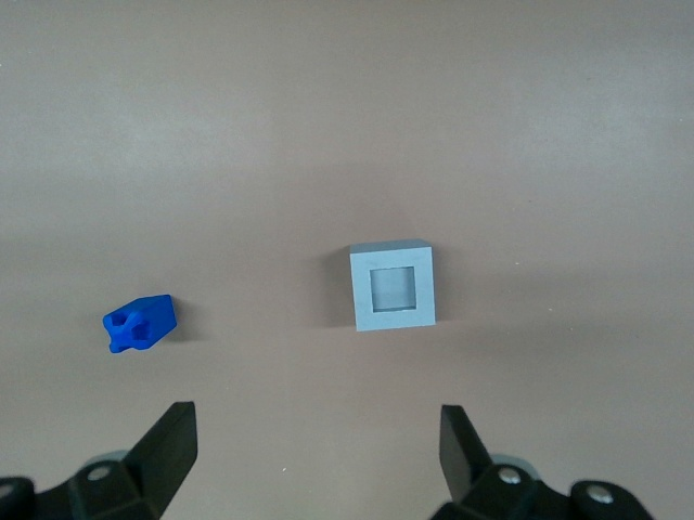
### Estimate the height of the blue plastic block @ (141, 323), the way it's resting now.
Its top is 3.6 inches up.

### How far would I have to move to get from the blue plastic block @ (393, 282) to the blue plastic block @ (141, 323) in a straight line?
11.5 inches or so.

